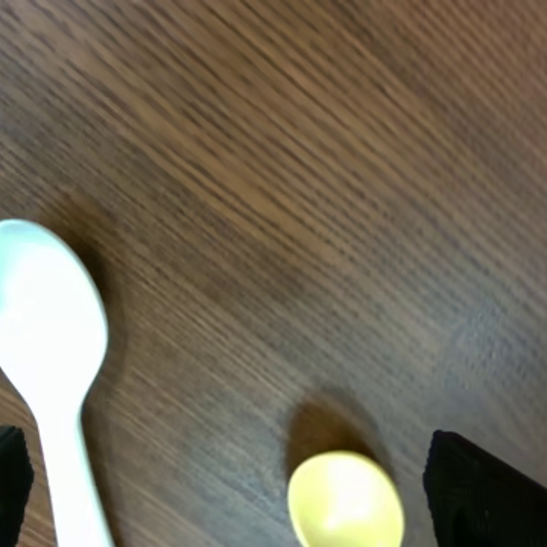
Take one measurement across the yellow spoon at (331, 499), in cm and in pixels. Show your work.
Physical span: about 3.3 cm
Opposite edges: (289, 499), (398, 499)
Apparent span = 398 - 289 = 109 px
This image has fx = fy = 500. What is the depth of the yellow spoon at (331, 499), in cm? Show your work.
Distance = focal length * physical span / apparent span = 500 * 3.3 / 109 = 15.1 cm
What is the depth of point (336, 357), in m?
0.14
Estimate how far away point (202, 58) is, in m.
0.12
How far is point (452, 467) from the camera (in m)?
0.08
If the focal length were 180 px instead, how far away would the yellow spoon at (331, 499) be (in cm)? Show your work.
Distance = focal length * physical span / apparent span = 180 * 3.3 / 109 = 5.4 cm
